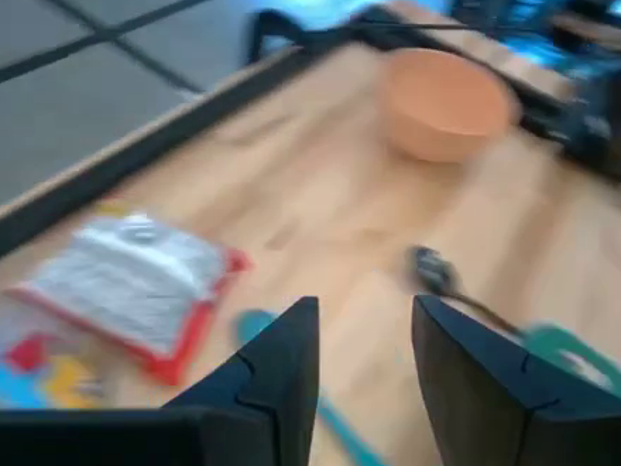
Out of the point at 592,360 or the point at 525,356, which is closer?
the point at 525,356

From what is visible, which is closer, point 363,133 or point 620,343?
point 620,343

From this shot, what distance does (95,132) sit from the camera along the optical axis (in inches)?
67.87

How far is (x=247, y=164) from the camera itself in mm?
467

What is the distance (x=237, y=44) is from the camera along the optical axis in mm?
2258

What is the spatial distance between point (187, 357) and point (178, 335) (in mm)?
17

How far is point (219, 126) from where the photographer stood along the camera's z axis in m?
0.495

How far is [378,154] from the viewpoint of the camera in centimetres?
51.0

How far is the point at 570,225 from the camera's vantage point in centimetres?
48.8

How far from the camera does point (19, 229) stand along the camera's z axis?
1.194 ft

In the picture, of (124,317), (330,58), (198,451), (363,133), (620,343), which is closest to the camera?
(198,451)

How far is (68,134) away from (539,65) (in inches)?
62.48

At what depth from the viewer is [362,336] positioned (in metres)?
0.367

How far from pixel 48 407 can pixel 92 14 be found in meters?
2.479

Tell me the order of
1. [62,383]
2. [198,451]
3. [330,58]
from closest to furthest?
[198,451] → [62,383] → [330,58]

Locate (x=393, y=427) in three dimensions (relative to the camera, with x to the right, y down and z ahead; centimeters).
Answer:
(6.0, 14.0, 32.6)

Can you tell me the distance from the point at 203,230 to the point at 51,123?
1.616 metres

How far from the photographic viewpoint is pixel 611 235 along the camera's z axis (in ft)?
1.603

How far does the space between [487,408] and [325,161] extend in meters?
0.434

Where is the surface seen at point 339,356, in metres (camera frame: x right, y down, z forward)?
(0.023, 0.096, 0.353)

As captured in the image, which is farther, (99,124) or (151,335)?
(99,124)

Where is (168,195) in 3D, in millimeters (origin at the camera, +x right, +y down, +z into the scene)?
(-130, -34, 425)
